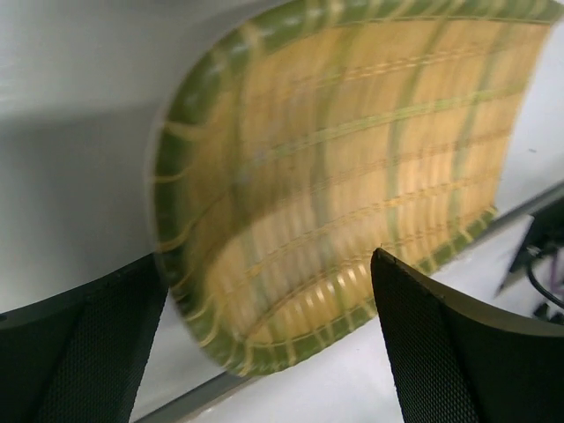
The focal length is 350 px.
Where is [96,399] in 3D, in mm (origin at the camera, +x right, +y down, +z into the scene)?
(-49, 49, 90)

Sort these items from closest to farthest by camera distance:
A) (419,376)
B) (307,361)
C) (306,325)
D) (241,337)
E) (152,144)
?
(419,376) → (152,144) → (241,337) → (306,325) → (307,361)

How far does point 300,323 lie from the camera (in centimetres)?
17.8

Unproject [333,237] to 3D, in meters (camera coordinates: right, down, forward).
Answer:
(0.026, 0.011, 0.176)

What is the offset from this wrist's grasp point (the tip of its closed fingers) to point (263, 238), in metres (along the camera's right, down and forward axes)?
(-0.002, -0.006, 0.004)

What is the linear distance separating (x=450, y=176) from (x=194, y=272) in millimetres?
153

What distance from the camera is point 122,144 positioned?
115 mm

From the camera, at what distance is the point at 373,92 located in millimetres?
142

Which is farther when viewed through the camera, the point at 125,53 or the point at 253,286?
the point at 253,286

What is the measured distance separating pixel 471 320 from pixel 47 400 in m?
0.092

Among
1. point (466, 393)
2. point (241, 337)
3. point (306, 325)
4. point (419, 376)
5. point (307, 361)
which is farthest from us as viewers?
point (307, 361)

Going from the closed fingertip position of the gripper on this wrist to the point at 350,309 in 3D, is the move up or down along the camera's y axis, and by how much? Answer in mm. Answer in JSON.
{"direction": "down", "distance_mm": 37}

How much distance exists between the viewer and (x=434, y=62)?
0.141 meters

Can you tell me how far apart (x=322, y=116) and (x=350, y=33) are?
3.4 cm

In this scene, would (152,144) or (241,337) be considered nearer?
(152,144)

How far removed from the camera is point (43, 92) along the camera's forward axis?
97mm

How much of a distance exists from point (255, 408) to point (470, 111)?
0.748 ft

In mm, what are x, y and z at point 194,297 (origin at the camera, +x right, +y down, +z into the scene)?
(-31, 29, 123)

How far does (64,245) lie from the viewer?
12.1cm

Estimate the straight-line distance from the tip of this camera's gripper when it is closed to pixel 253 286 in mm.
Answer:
19

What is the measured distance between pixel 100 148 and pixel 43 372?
6.9cm

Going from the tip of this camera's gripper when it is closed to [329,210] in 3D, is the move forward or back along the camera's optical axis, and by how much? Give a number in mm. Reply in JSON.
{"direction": "forward", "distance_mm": 19}

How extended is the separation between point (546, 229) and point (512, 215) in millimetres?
90

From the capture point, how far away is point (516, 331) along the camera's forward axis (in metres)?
0.060

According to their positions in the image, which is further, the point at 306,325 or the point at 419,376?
the point at 306,325

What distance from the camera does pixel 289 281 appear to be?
168 mm

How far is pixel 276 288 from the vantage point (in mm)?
165
